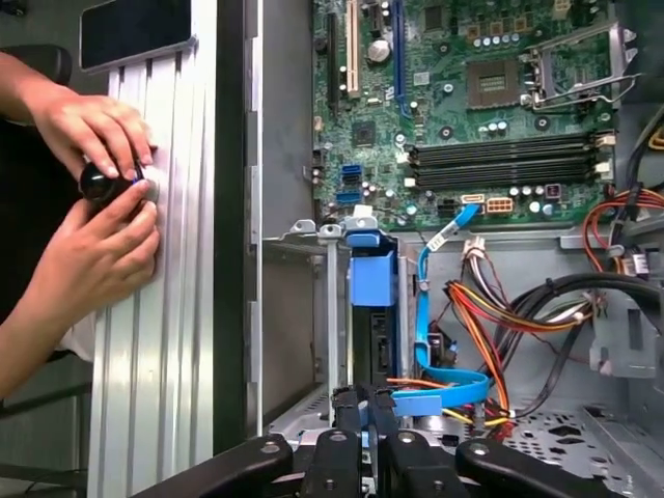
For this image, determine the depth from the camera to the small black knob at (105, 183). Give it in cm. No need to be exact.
43 centimetres
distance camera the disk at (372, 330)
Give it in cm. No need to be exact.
23 centimetres
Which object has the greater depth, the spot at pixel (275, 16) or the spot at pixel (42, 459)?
the spot at pixel (42, 459)
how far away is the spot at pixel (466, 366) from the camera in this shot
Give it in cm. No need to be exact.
35 centimetres
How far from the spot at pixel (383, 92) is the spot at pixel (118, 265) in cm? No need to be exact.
33 centimetres
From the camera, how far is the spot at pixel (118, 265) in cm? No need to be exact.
44 centimetres
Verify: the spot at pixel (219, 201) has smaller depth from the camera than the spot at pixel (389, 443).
no
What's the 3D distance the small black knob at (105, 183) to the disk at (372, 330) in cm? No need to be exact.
35 centimetres
